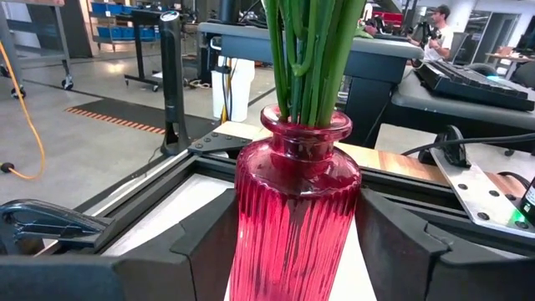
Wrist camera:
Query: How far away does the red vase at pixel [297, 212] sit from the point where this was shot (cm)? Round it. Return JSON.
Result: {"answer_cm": 10}
